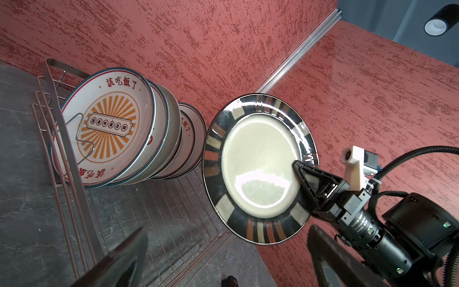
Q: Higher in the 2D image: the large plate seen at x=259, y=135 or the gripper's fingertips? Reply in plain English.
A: In the 2D image, the large plate seen at x=259, y=135 appears higher than the gripper's fingertips.
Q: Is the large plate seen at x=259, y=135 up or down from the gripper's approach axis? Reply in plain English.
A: For pointing at the large plate seen at x=259, y=135, the required vertical shift in the gripper's frame is down.
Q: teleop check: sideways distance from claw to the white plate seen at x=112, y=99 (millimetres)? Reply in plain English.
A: The side-to-side move that centers the gripper on the white plate seen at x=112, y=99 is 210mm left.
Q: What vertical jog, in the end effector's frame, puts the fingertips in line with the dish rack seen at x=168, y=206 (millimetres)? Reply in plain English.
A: In the gripper's own frame, the vertical correction needed to align with the dish rack seen at x=168, y=206 is 239mm down.
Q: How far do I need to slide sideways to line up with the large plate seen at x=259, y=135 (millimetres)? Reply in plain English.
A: The side-to-side move that centers the gripper on the large plate seen at x=259, y=135 is 58mm right.
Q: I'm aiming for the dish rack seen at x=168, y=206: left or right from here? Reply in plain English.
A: The lateral correction needed for the dish rack seen at x=168, y=206 is to the left.
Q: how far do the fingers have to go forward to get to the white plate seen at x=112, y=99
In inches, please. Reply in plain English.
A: The approach-axis offset between the TCP and the white plate seen at x=112, y=99 is 10in.
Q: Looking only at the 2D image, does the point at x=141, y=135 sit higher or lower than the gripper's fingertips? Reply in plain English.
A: The point at x=141, y=135 is higher in the 2D image.
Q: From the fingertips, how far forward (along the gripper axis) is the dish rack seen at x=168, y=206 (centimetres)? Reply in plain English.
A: The remaining forward travel before the fingers are even with the dish rack seen at x=168, y=206 is 25cm.
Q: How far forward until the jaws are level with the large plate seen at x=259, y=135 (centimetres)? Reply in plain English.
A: Moving straight along its axis, the tool tip reaches the level of the large plate seen at x=259, y=135 after 19cm.
